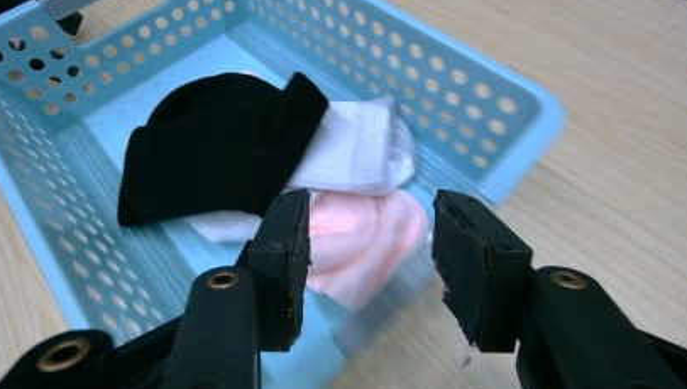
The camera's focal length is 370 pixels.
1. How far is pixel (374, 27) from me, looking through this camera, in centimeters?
22.3 cm from the camera.
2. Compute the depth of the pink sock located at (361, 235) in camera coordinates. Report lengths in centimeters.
The pink sock located at (361, 235) sits about 20.7 cm away.
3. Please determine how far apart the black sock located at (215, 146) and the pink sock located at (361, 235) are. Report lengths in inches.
Close to 4.1 in.
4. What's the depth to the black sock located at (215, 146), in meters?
It's about 0.226 m away.
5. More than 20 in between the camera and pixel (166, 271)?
no
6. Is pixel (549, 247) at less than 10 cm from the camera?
no
